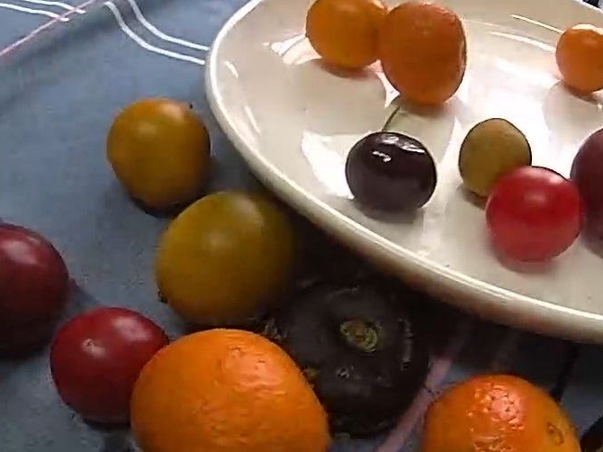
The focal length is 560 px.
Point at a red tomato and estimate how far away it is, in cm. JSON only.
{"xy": [105, 361], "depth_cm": 13.2}
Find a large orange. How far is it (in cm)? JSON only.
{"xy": [231, 431], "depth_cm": 10.2}
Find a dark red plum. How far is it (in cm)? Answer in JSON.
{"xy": [4, 284], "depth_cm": 14.4}
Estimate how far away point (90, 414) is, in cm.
13.6
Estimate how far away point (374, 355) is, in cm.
13.3
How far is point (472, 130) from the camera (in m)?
0.167
